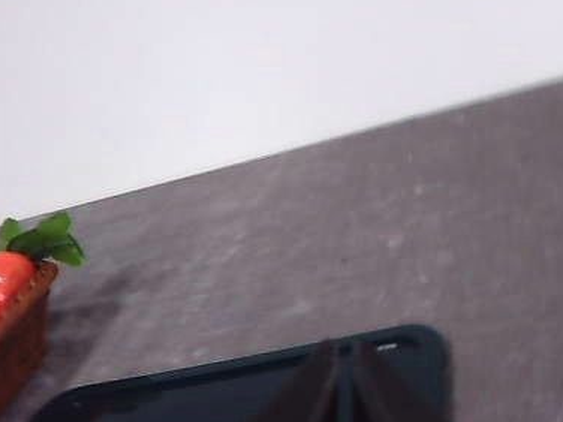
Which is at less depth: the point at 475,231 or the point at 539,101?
The point at 475,231 is nearer.
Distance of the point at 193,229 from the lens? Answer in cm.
Close to 67 centimetres.
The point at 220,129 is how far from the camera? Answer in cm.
Its depth is about 80 centimetres.
